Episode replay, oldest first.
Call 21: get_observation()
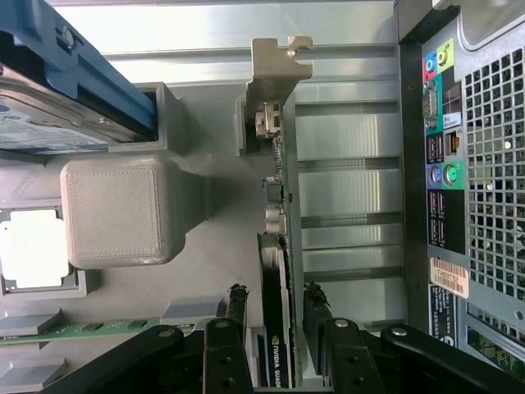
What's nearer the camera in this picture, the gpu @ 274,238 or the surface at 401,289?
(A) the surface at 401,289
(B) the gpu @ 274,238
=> B
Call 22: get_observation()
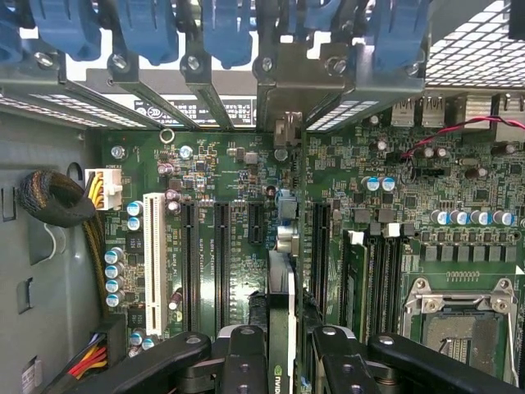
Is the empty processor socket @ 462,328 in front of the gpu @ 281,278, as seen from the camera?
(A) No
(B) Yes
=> A
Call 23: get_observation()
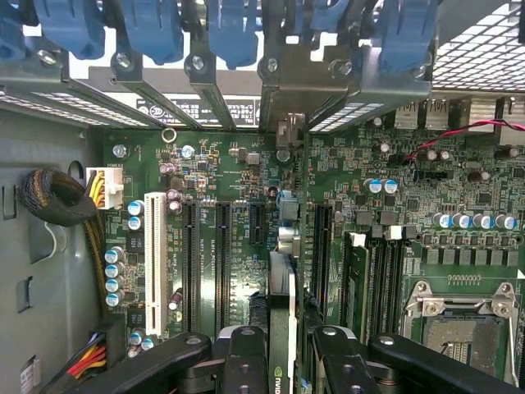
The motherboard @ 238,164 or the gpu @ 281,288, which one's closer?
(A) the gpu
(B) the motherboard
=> A
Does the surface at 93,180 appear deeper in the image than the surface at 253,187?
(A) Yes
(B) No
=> B
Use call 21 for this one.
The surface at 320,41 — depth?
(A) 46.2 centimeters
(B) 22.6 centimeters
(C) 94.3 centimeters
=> B
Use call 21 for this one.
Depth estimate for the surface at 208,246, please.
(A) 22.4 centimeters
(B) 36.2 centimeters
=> A
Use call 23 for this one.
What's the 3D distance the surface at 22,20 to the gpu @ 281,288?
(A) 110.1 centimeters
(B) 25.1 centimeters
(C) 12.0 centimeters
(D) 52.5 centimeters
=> C
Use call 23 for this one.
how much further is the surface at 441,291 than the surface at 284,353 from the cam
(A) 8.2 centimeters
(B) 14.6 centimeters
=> A
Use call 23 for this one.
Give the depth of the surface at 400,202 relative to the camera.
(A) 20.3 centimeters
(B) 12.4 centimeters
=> A
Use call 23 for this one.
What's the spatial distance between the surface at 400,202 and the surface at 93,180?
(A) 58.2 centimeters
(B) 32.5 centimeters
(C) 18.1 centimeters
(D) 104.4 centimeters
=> C
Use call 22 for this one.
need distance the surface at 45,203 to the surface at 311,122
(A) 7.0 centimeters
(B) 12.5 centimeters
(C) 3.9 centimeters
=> B
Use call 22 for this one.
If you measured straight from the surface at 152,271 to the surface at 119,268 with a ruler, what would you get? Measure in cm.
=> 2.3 centimeters.
